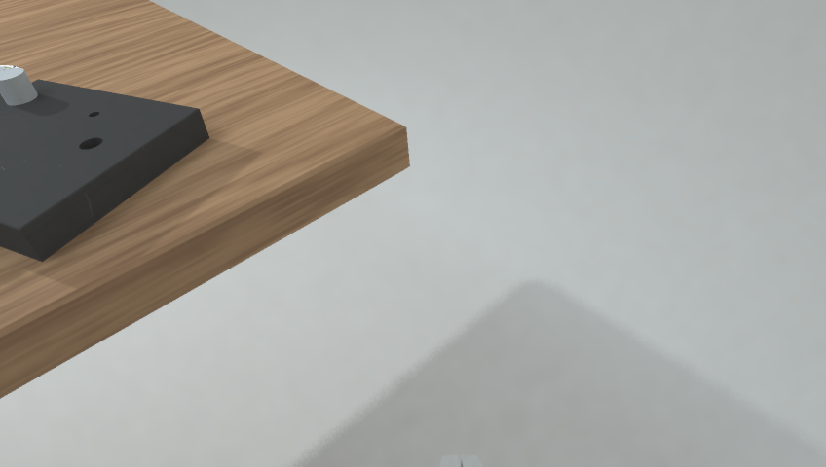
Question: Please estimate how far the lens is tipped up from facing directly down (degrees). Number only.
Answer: 50

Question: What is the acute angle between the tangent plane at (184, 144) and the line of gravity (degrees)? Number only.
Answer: 0

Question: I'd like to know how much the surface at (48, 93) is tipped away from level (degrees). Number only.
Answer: 0

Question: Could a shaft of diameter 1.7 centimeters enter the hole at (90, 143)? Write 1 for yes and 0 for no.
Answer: 0

